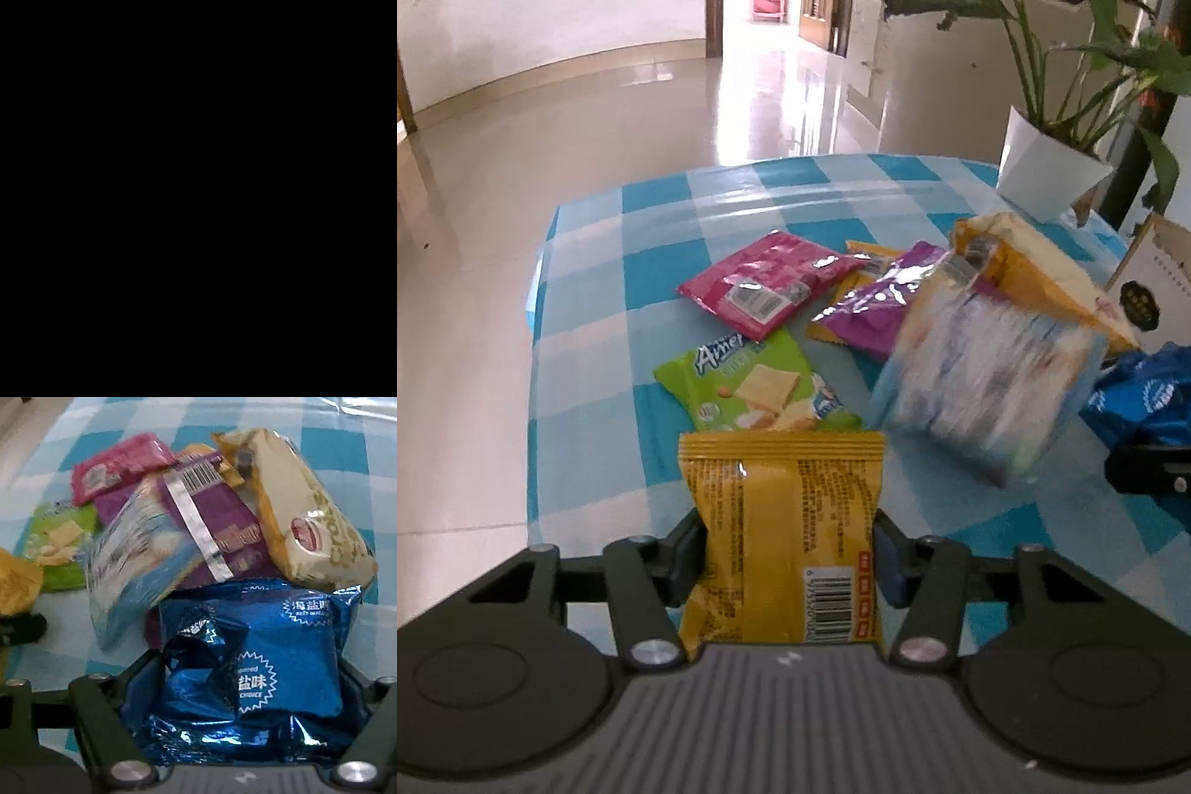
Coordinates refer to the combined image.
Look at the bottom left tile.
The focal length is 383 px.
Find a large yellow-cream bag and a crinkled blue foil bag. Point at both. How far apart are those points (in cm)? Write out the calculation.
Large yellow-cream bag: at (310, 517), depth ≈ 18.3 cm
Crinkled blue foil bag: at (258, 671), depth ≈ 11.5 cm
Gap in the image plane ≈ 6.3 cm
Depth gap = 18.3 - 11.5 = 6.8 cm
Total distance = √(gap in the image plane² + depth gap²) = √(6.3² + 6.8²) = 9.3 cm
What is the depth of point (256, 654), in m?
0.12
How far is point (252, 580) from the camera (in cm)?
14.5
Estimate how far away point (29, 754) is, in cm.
5.5
